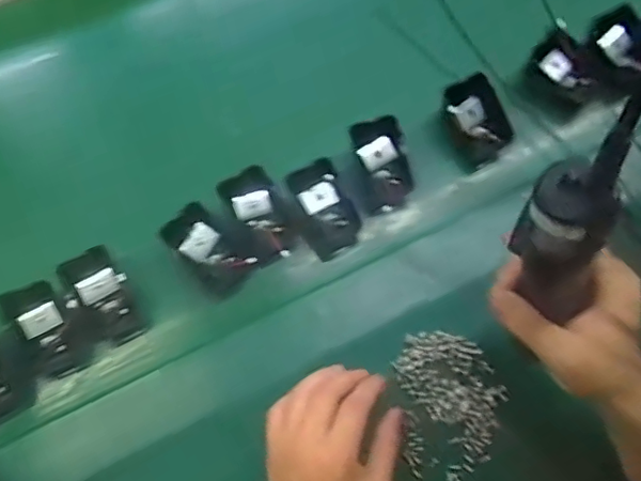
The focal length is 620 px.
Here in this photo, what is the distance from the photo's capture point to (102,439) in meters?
0.527

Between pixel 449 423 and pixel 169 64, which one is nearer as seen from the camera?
pixel 449 423

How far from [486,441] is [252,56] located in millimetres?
630

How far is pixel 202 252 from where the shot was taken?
1.635ft

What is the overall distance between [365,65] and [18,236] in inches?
20.41

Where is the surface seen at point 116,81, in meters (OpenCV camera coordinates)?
(-0.264, -0.206, 0.799)

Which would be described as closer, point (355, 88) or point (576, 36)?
point (576, 36)

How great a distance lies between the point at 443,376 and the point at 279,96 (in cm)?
54.7

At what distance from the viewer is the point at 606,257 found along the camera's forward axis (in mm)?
356

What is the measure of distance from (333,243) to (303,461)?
0.606 feet

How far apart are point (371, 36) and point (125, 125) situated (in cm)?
35.3

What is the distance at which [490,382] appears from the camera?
479 millimetres

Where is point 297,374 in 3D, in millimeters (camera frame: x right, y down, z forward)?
(-19, 111, 512)

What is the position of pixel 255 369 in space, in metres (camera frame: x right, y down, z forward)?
(-0.054, 0.108, 0.515)

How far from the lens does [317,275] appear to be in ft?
1.731

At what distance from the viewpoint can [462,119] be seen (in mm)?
531

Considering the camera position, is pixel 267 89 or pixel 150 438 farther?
pixel 267 89

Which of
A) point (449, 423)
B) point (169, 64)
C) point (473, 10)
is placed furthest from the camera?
point (169, 64)

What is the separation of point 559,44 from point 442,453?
35.2cm

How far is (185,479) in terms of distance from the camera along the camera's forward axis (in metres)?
0.535

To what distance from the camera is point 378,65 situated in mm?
786

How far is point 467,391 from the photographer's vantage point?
1.563ft

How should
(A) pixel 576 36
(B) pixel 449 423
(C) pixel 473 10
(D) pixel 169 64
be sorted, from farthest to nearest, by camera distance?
(D) pixel 169 64 > (C) pixel 473 10 > (A) pixel 576 36 > (B) pixel 449 423
